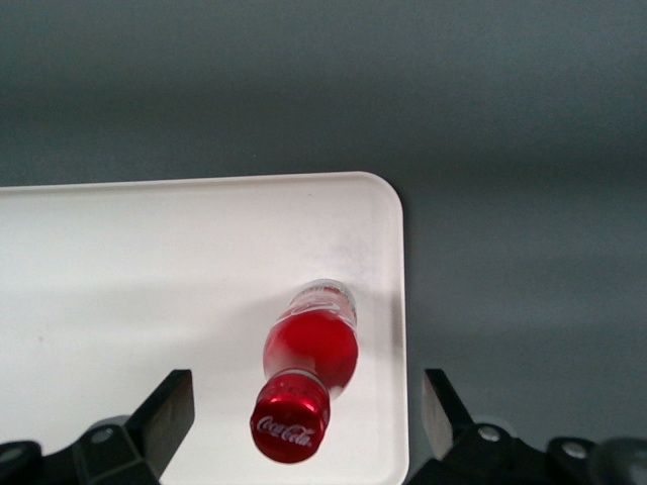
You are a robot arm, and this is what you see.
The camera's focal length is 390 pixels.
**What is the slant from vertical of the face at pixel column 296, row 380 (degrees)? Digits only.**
9

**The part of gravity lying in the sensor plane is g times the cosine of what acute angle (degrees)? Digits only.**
86

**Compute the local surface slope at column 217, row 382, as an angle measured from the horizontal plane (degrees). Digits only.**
0

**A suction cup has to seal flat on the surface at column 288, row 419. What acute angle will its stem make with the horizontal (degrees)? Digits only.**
78

